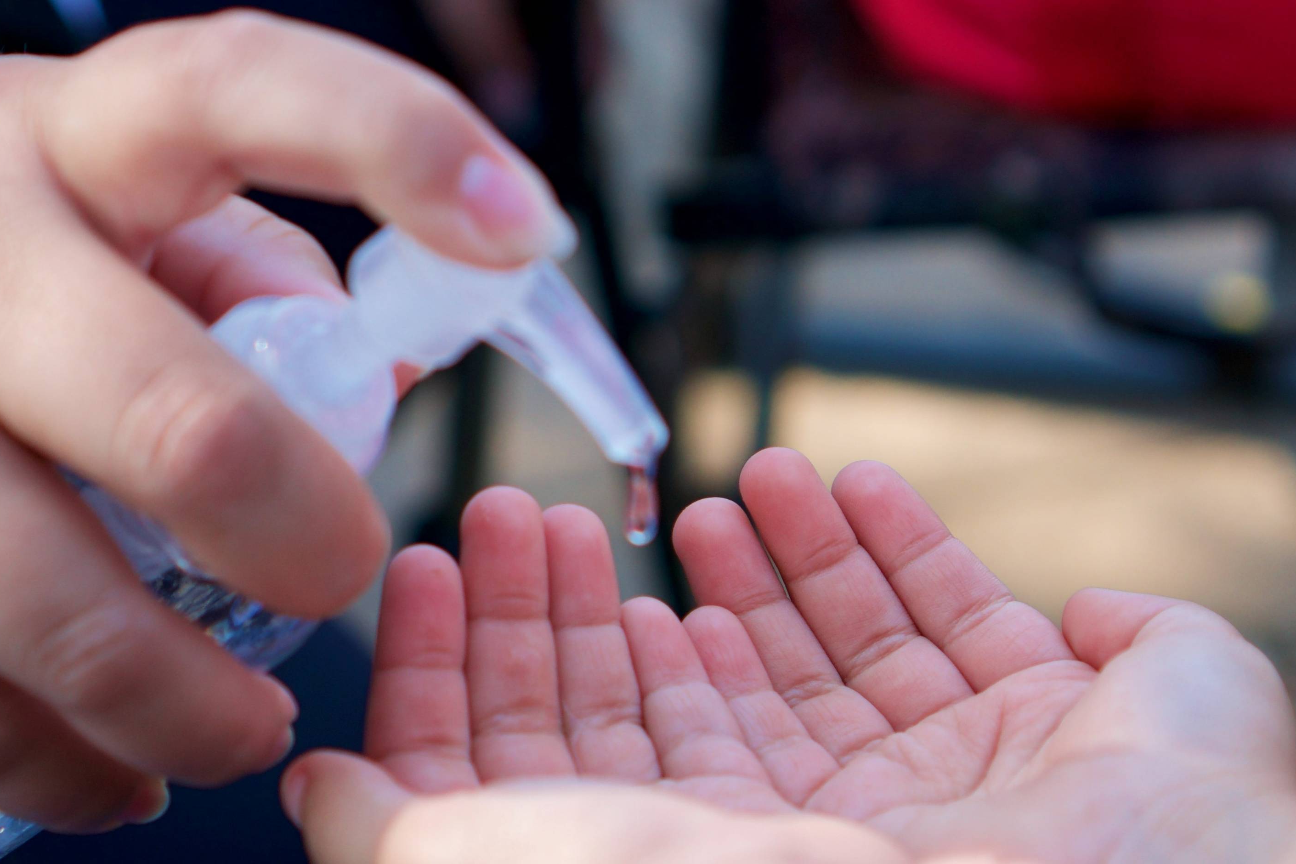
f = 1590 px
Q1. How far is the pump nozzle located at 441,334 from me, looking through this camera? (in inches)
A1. Somewhere near 7.3 inches.

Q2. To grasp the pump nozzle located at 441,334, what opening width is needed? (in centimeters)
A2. Approximately 2.5 centimeters.

